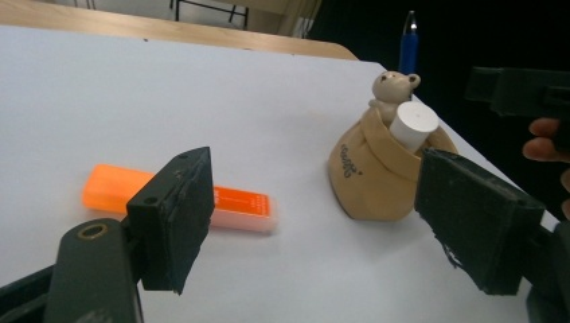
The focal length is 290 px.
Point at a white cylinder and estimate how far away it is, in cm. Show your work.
Pixel: (416, 120)
Edge pixels: (398, 139), (427, 106)
Apparent span = √((427 - 398)² + (139 - 106)²) = 44 px
Real span ≈ 3.0 cm
Depth = focal length × real span / apparent span = 290 × 3.0 / 44 = 19.8 cm
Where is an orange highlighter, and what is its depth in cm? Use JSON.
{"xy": [242, 211], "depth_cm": 18.7}
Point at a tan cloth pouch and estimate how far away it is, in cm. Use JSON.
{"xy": [373, 166], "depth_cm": 20.9}
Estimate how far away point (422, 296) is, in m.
0.210
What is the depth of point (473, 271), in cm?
6.6
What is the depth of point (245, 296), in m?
0.166
